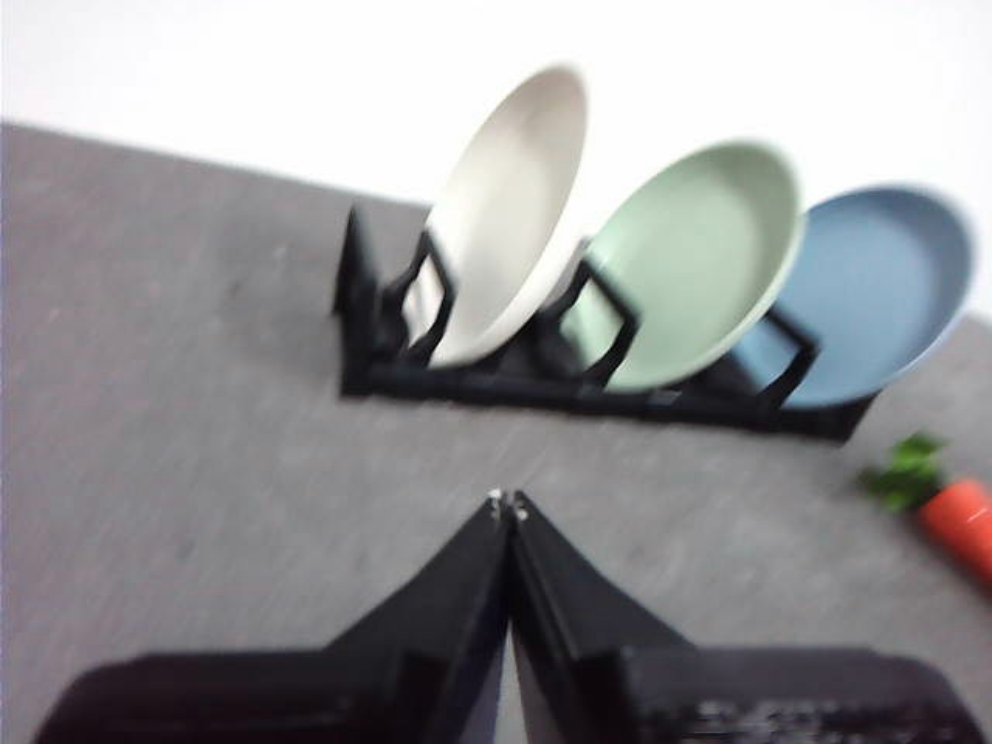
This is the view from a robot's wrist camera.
[request] Sideways distance, fingertips to the rack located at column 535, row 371? Tell me briefly.
[reply] Estimate: 0.021 metres right.
[request] Sideways distance, fingertips to the green plate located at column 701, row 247? Tell me briefly.
[reply] Estimate: 0.143 metres right.
[request] Along the direction of approach, how far does the green plate lie ahead of the tips? Tell me briefly.
[reply] 0.406 metres.
[request] Would a 0.2 metres advance of the TCP along its approach vector fall short of the rack? Yes or no?
[reply] Yes.
